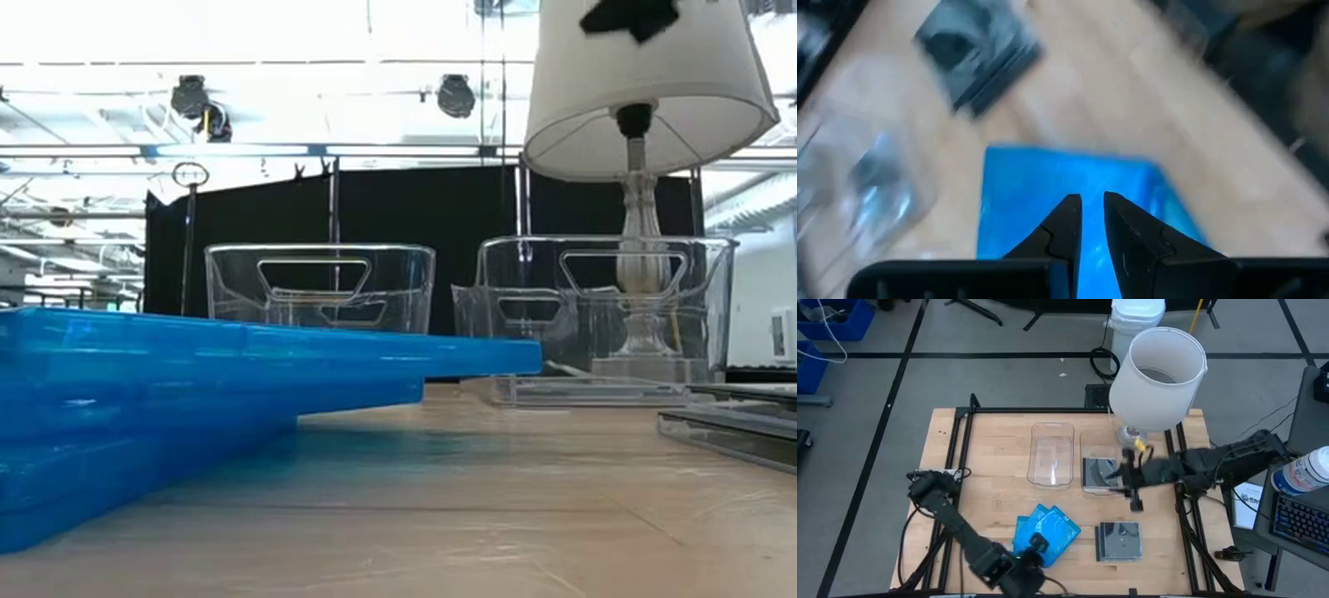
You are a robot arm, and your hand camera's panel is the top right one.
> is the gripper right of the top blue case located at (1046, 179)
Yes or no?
Yes.
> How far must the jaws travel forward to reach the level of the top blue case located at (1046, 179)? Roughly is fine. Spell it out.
Fourteen centimetres.
